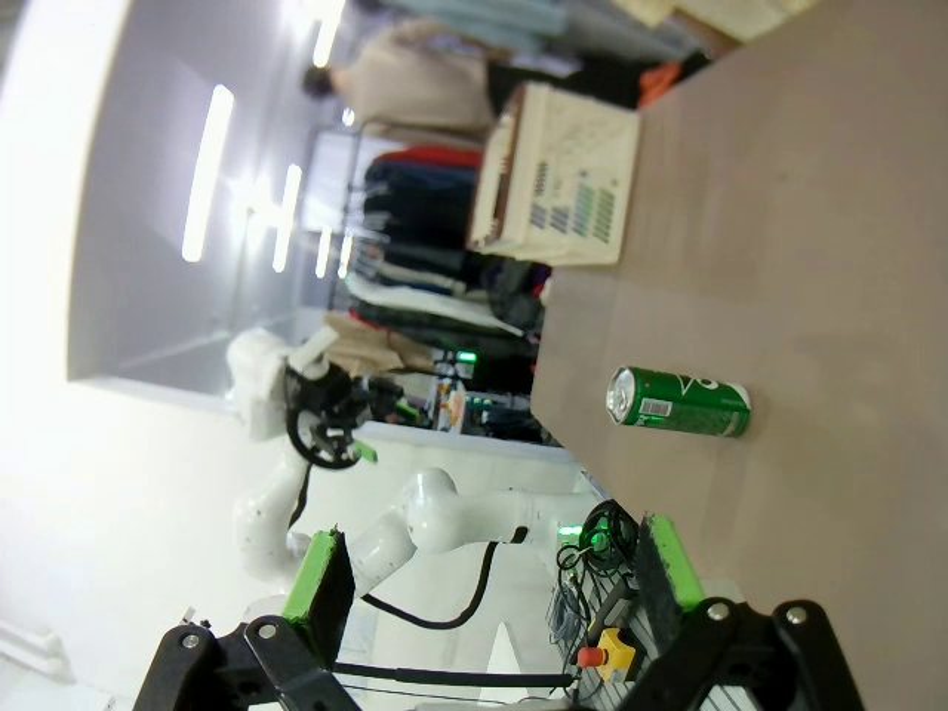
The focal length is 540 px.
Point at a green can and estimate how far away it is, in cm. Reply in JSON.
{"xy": [643, 399], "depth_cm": 43.1}
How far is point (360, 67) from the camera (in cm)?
224.9
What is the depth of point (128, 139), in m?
2.061
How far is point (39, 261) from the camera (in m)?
1.548
